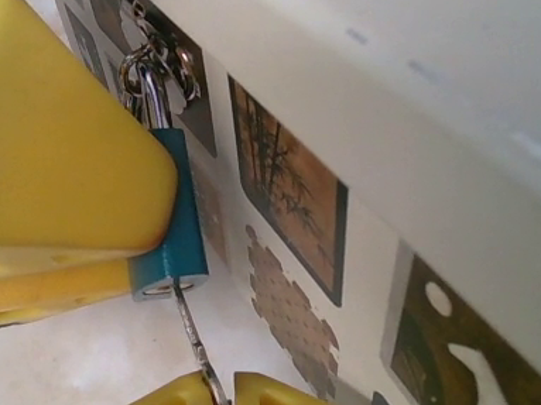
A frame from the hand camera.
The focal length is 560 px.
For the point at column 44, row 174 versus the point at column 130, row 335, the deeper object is the point at column 130, row 335.
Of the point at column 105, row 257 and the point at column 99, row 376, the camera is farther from the point at column 99, row 376.
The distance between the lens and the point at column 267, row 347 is 16.9 centimetres.
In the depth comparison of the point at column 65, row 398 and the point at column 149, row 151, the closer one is the point at column 149, row 151.
